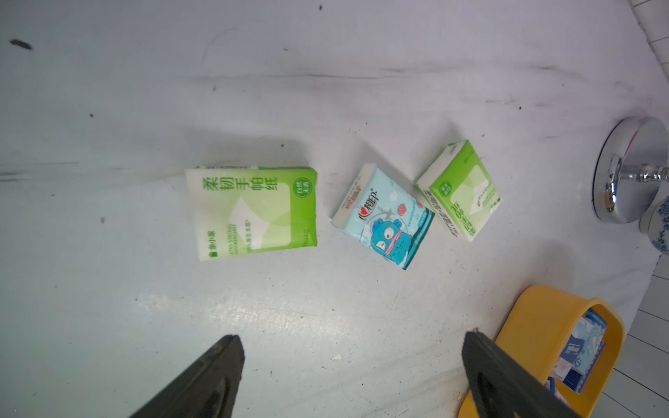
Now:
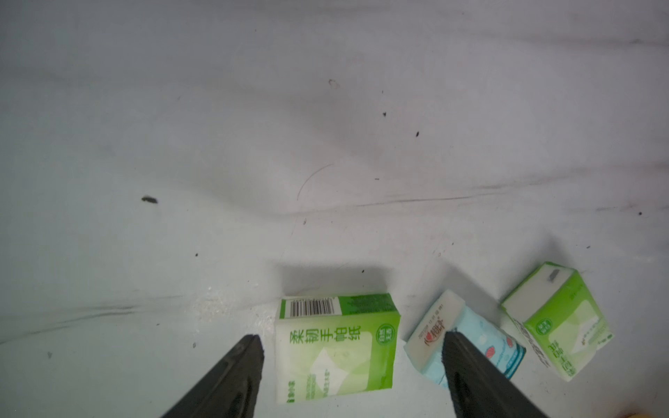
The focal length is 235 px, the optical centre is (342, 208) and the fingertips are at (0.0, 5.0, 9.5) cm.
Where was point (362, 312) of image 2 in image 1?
[279, 168]
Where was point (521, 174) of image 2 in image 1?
[420, 60]
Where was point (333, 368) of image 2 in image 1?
[253, 218]
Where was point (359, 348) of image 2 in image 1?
[277, 199]
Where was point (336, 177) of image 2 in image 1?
[243, 42]
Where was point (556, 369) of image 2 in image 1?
[460, 231]
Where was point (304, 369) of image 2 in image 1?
[222, 218]
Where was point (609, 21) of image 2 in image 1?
out of view
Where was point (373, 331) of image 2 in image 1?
[290, 183]
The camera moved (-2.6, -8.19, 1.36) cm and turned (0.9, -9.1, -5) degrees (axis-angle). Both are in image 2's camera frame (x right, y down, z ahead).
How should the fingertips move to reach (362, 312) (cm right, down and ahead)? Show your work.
Same point in image 1: (279, 168)
Lens distortion: small
Corrected for the turn = (279, 168) rotated by (-0.9, 9.1, 5) degrees = (321, 169)
Parallax in y = 169 - 312 = -143 px
Pixels from centre = 169 - 208 = -39 px
Depth = (focal length × move down - pixels from centre × move ahead) / parallax = (235 × (-8.19) - (-39) × 1.36) / (-143) = (-1924.65 - (-53.04)) / (-143) = -1871.61 / (-143) = 13.1 cm
Right of the camera ≈ 1.1 cm
Down from the camera ≈ 5.4 cm
Offset = (right, down, depth) - fingertips = (1.1, 5.4, 13.1) - (0.0, 5.0, 9.5) = (1.1, 0.4, 3.6) cm
Between the fingers? no
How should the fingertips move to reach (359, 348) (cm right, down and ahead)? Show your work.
Same point in image 1: (277, 199)
Lens distortion: small
Corrected for the turn = (277, 199) rotated by (-0.9, 9.1, 5) degrees = (317, 199)
Parallax in y = 199 - 348 = -149 px
Pixels from centre = 199 - 208 = -9 px
Depth = (focal length × move down - pixels from centre × move ahead) / parallax = (235 × (-8.19) - (-9) × 1.36) / (-149) = (-1924.65 - (-12.24)) / (-149) = -1912.41 / (-149) = 12.8 cm
Right of the camera ≈ 0.9 cm
Down from the camera ≈ 7.2 cm
Offset = (right, down, depth) - fingertips = (0.9, 7.2, 12.8) - (0.0, 5.0, 9.5) = (0.9, 2.2, 3.3) cm
Between the fingers? no
